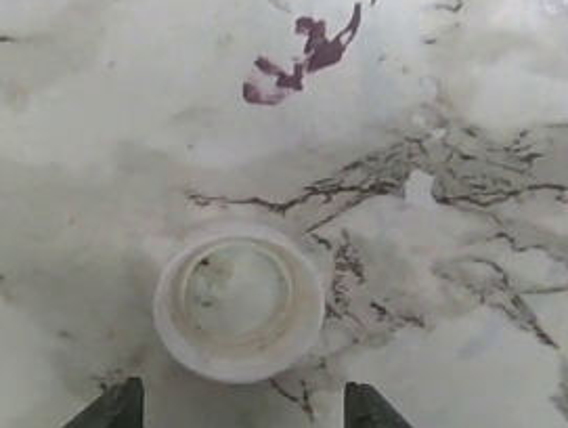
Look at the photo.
The z-distance from the camera to the spot at <122, 99> is 0.150 m.
The camera is separated from the spot at <451, 170> by 0.162 m.
The range from the camera to the spot at <19, 72> is 0.146 m.
The spot at <284, 410> and the spot at <19, 72> are 0.085 m apart.
The distance between the camera and the spot at <7, 156> comes out to 0.149 m.
The camera is separated from the spot at <284, 315> by 0.165 m.
The spot at <122, 99> and the spot at <7, 156> are 0.023 m apart.
